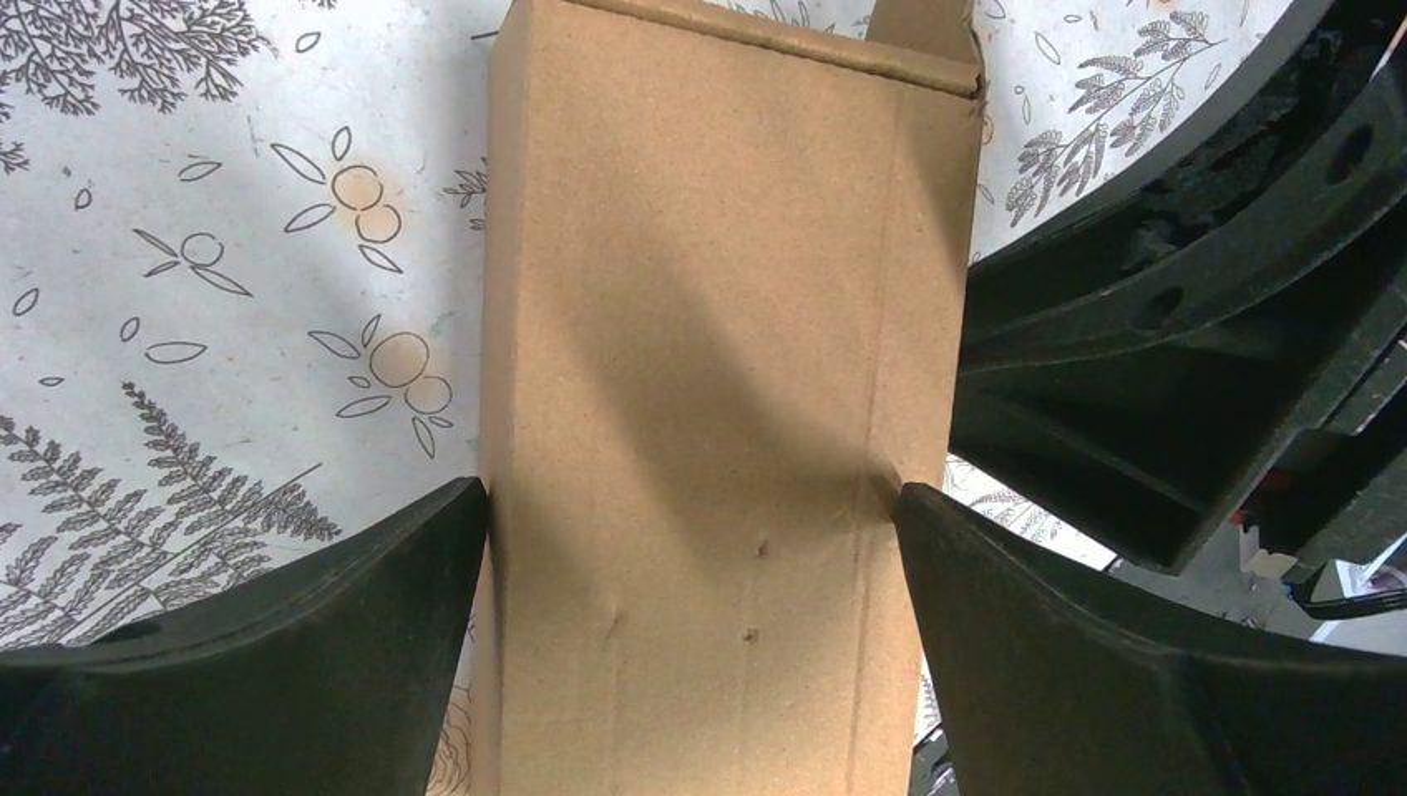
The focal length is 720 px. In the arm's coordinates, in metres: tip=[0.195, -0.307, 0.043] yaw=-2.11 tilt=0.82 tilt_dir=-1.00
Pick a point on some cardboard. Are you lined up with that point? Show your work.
Cardboard: at (735, 153)
Going straight down, the gripper lands at: (696, 495)
Error right in the picture ≈ 0.000 m
Error up in the picture ≈ 0.066 m
Picture right, in the arm's axes = (cos(yaw), sin(yaw)) = (cos(-2.11), sin(-2.11)) = (-0.513, -0.858)
Picture up, in the arm's axes = (-sin(yaw), cos(yaw)) = (0.858, -0.513)
Move = error right * picture right + error up * picture up = 0.000 * (-0.513, -0.858) + 0.066 * (0.858, -0.513) = (0.057, -0.034) m
New position = tip + move = (0.195, -0.307) + (0.057, -0.034) = (0.252, -0.341) m
Length of the move = sqrt(0.057^2 + (-0.034)^2) = 0.066 m
Lined up (within 0.02 m)? 0.066 >= 0.02, so no
